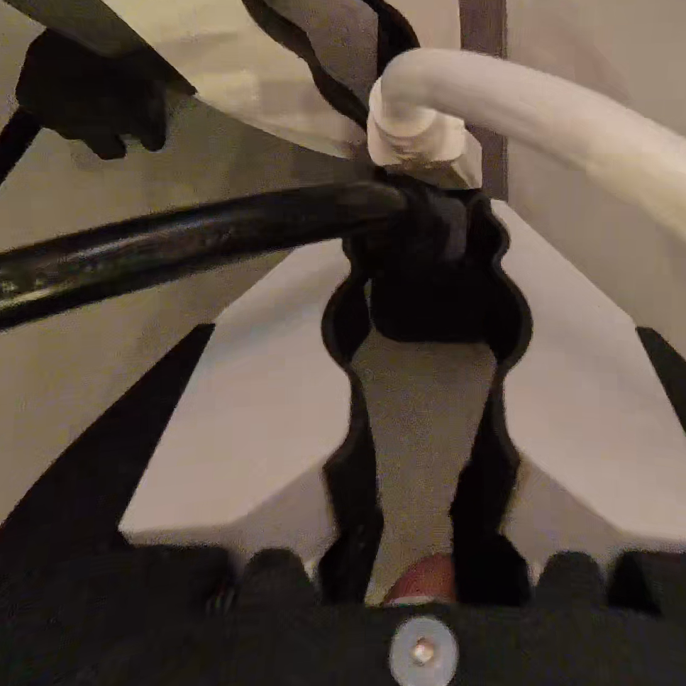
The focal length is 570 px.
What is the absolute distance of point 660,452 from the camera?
7.0cm

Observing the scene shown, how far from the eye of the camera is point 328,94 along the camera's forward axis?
136mm

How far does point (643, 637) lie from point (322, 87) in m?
0.125

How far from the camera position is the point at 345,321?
0.337 ft

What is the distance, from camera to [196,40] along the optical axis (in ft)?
0.392

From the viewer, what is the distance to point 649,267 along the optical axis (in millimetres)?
159

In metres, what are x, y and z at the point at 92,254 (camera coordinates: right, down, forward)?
(-0.027, -0.011, 0.068)

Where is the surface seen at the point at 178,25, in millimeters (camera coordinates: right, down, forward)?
(-34, -67, 117)

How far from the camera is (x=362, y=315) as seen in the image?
114mm

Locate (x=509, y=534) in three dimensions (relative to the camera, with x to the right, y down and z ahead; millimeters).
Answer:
(23, 25, 79)

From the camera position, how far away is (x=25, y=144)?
0.720ft

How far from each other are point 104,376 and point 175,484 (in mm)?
165

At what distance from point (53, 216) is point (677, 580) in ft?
0.792

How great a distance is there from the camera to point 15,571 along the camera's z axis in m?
0.068

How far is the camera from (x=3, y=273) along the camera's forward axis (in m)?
0.066
